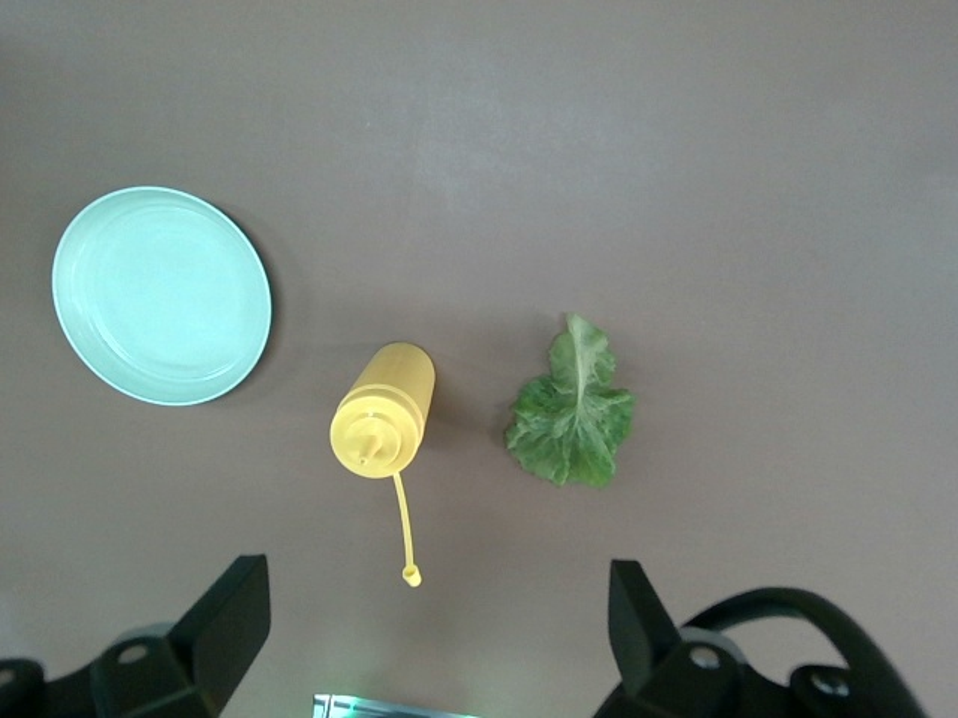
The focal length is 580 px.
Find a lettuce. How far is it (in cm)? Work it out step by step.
Pixel: (572, 412)
Edges: (544, 478), (609, 348)
Size in the image = sqrt((609 - 544)**2 + (478 - 348)**2) = 145 px
Real size ~ 14.3 cm
Distance from the camera = focal length * real size / size in the image = 580 * 14.3 / 145 = 57.2 cm
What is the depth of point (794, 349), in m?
0.545
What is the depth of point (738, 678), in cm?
9.9
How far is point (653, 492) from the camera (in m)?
0.585
